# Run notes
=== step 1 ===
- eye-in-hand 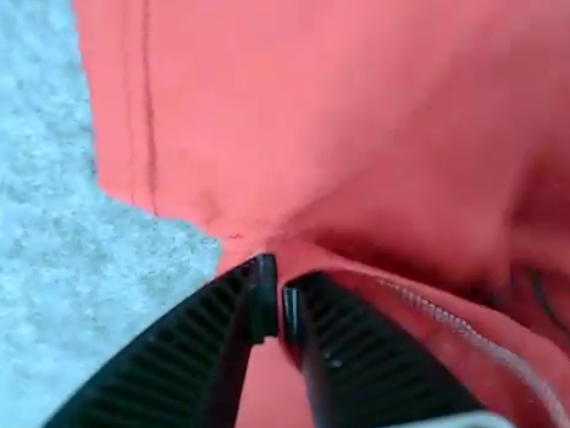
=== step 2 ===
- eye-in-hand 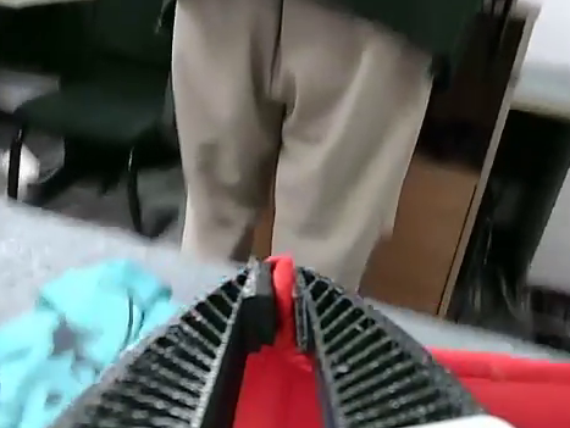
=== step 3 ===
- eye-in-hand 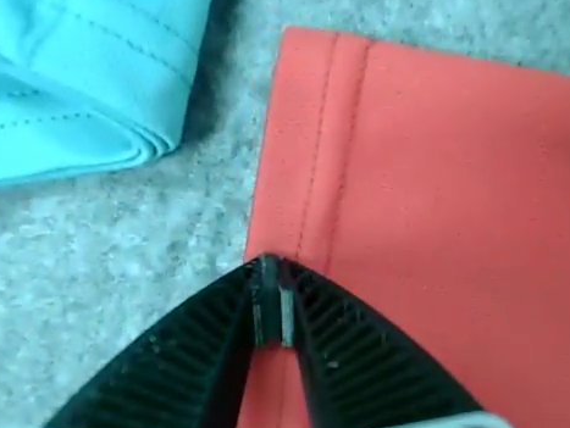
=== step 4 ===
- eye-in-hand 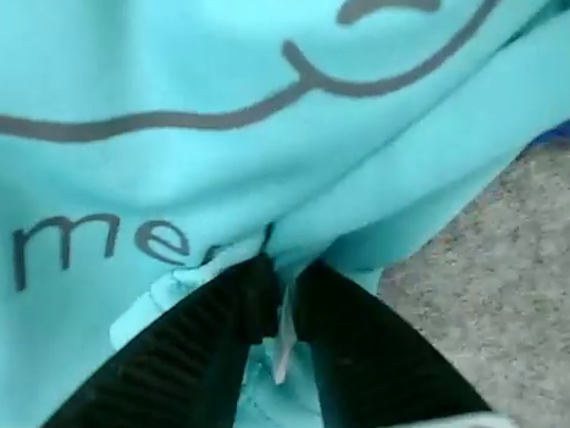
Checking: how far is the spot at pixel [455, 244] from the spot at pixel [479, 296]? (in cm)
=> 1.4 cm
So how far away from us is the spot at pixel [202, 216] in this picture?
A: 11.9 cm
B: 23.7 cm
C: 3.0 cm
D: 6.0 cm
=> A
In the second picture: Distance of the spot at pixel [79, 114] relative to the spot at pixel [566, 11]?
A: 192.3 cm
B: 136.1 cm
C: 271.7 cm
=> B
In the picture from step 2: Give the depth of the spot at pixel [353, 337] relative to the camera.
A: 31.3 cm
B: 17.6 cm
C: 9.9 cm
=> C
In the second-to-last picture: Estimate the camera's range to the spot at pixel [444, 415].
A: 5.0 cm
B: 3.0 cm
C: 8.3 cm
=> C
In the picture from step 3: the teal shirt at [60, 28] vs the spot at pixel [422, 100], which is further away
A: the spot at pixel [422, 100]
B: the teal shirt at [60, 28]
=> A
